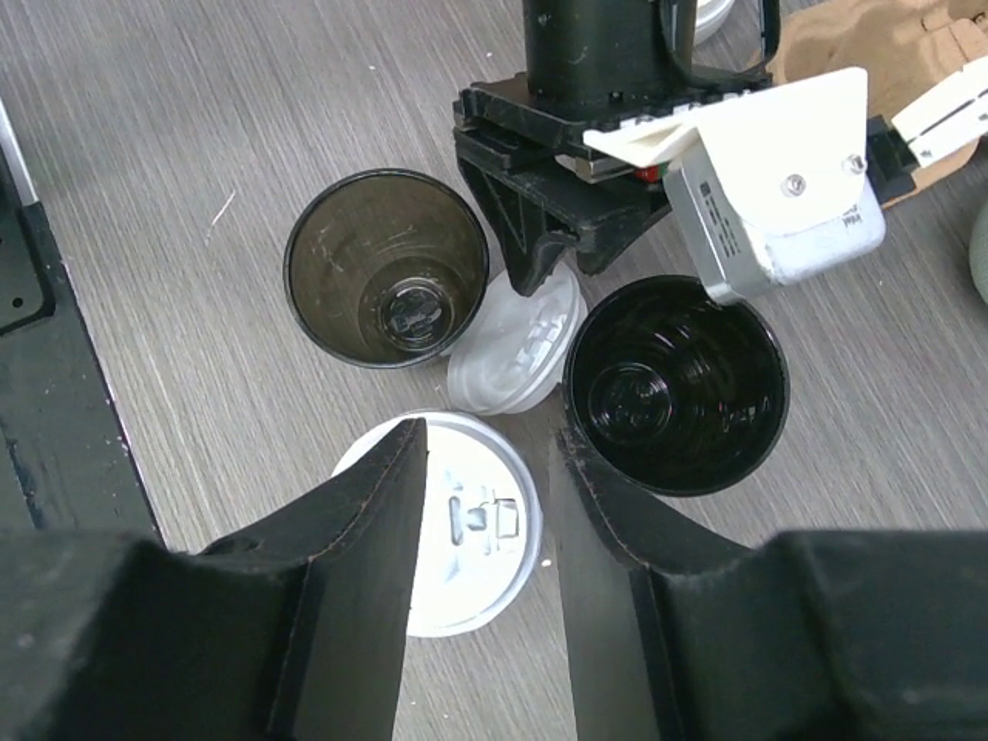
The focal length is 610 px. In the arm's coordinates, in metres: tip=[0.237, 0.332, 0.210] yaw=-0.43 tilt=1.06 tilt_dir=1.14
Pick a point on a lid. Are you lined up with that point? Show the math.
Lid: at (482, 517)
Going straight down, the gripper lands at: (488, 457)
Offset right in the image ≈ -0.002 m
Offset up in the image ≈ -0.023 m
Image right, in the arm's axes = (cos(yaw), sin(yaw)) = (cos(-0.43), sin(-0.43)) = (0.909, -0.417)
Image up, in the arm's axes = (-sin(yaw), cos(yaw)) = (0.417, 0.909)
Move = offset right × image right + offset up × image up = -0.002 × (0.909, -0.417) + (-0.023) × (0.417, 0.909) = (-0.011, -0.020) m
Goal = tip + move = (0.237, 0.332) + (-0.011, -0.020) = (0.226, 0.312) m
Length of the move = √((-0.011)² + (-0.020)²) = 0.023 m
Lined up (within 0.02 m)? 0.023 ≥ 0.02, so no
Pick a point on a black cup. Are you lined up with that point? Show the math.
Black cup: at (676, 377)
Going straight down, the gripper lands at: (488, 457)
Offset right in the image ≈ 0.098 m
Offset up in the image ≈ 0.046 m
Image right, in the arm's axes = (cos(yaw), sin(yaw)) = (cos(-0.43), sin(-0.43)) = (0.909, -0.417)
Image up, in the arm's axes = (-sin(yaw), cos(yaw)) = (0.417, 0.909)
Move = offset right × image right + offset up × image up = 0.098 × (0.909, -0.417) + 0.046 × (0.417, 0.909) = (0.108, 0.001) m
Goal = tip + move = (0.237, 0.332) + (0.108, 0.001) = (0.345, 0.333) m
Length of the move = √(0.108² + 0.001²) = 0.108 m
Lined up (within 0.02 m)? 0.108 ≥ 0.02, so no
